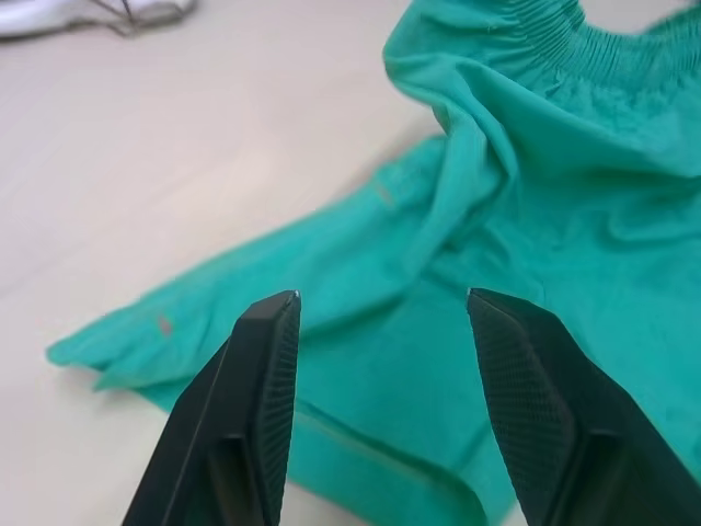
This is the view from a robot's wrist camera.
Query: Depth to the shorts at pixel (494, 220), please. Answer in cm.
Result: Approximately 23.6 cm.
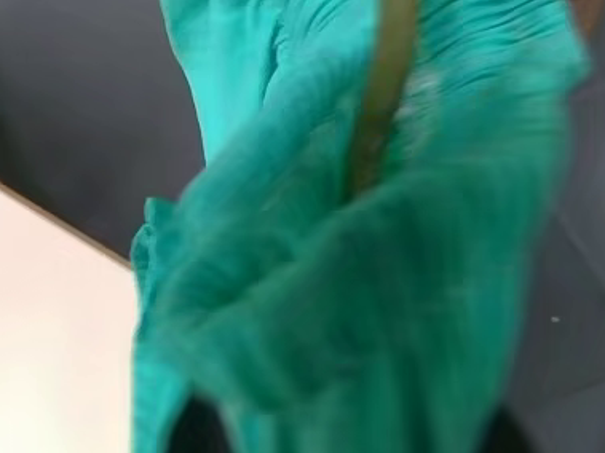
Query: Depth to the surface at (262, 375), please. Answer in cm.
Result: Approximately 6.7 cm.
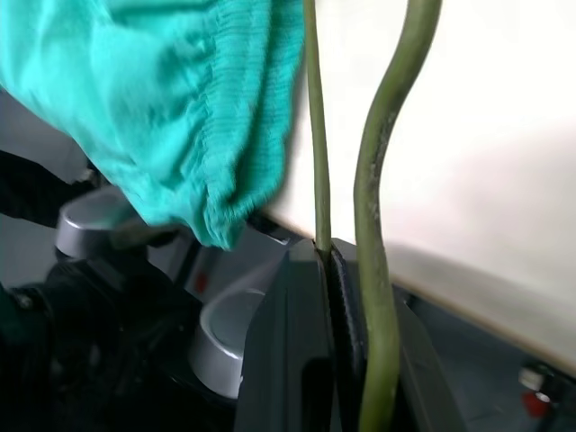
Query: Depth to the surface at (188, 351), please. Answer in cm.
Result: Approximately 32.2 cm.
